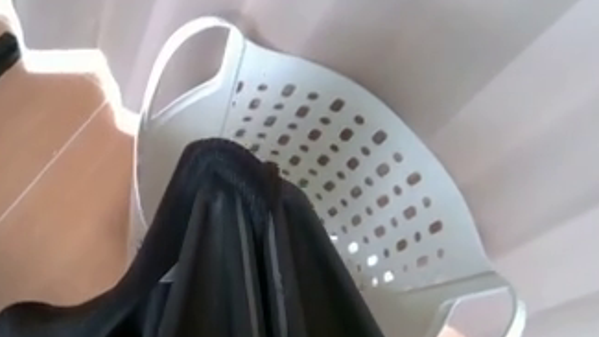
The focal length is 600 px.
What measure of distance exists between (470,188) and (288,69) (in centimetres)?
26.7

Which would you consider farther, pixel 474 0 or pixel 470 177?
pixel 470 177

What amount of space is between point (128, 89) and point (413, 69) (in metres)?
0.45

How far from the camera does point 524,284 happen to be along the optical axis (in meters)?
0.83

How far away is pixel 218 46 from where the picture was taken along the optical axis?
694mm

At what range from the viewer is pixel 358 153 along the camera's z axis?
82.8 cm

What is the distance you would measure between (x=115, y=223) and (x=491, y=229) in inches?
20.75

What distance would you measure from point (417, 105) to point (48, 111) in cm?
57.3

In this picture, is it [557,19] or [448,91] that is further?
[448,91]

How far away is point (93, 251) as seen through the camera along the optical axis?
85.4 centimetres

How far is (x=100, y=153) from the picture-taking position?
93.3 cm

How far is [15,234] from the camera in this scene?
0.82 meters

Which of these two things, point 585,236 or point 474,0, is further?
point 585,236

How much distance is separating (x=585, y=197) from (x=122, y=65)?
0.64 m

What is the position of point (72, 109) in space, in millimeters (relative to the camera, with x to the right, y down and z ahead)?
(-372, -98, 952)

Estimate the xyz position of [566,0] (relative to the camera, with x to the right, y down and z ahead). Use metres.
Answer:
(0.225, -0.142, 0.566)

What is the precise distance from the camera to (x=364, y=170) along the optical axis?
33.02 inches

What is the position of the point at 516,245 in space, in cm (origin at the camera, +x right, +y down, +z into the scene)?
(26.4, 9.8, 78.4)

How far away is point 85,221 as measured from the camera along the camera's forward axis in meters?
0.87

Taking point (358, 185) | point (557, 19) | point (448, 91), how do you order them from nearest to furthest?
point (557, 19), point (448, 91), point (358, 185)

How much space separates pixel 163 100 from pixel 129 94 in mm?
281

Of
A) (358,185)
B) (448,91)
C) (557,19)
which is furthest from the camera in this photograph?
(358,185)

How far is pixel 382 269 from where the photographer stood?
2.774ft
